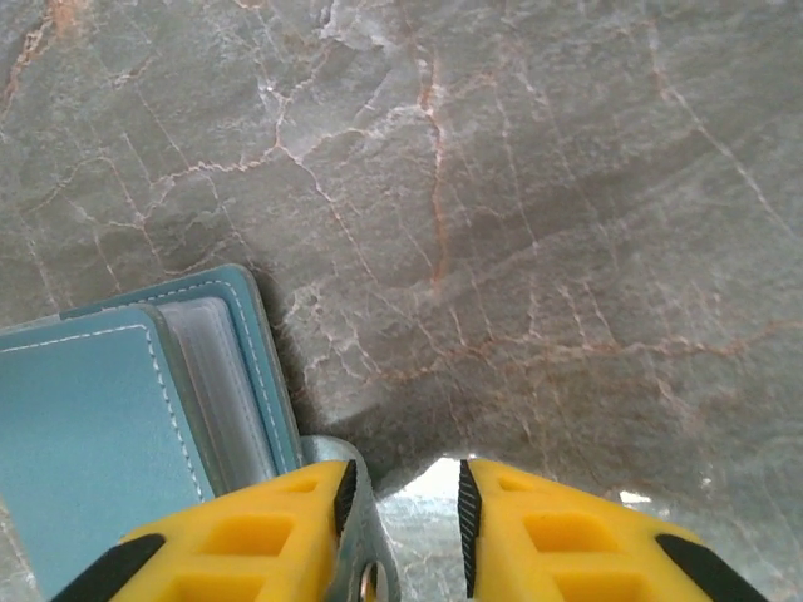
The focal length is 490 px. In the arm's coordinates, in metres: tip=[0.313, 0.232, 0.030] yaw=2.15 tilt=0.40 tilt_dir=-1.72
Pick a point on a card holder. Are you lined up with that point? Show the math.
Card holder: pixel (113, 427)
Spot straight below the gripper: (426, 449)
Gap right in the picture ≈ -0.056 m
Gap up in the picture ≈ 0.009 m
Picture right, in the arm's axes = (cos(yaw), sin(yaw)) = (cos(2.15), sin(2.15)) = (-0.547, 0.837)
Picture up, in the arm's axes = (-sin(yaw), cos(yaw)) = (-0.837, -0.547)
Move = gap right * picture right + gap up * picture up = -0.056 * (-0.547, 0.837) + 0.009 * (-0.837, -0.547) = (0.023, -0.052) m
Target = tip + move = (0.313, 0.232) + (0.023, -0.052) = (0.336, 0.180) m
Length of the move = sqrt(0.023^2 + (-0.052)^2) = 0.057 m
Lined up (within 0.02 m)? 0.057 >= 0.02, so no
